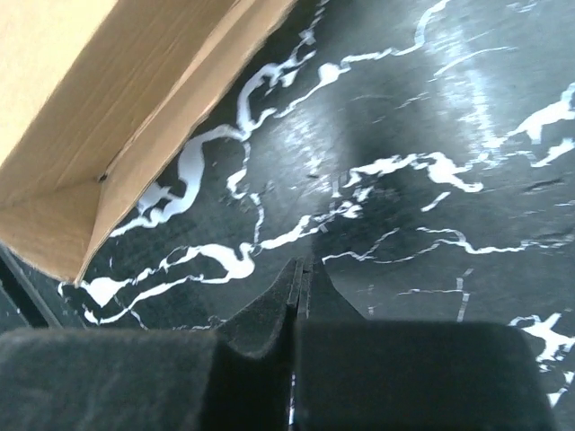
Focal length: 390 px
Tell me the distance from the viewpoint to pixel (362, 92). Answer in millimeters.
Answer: 143 millimeters
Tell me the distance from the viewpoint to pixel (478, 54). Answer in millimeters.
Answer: 129 millimeters
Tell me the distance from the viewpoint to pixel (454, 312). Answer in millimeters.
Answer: 160 millimeters
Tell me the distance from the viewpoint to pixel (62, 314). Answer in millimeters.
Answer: 220 millimeters
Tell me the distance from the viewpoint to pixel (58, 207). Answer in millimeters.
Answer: 152 millimeters
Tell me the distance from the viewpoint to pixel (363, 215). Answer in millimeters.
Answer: 157 millimeters
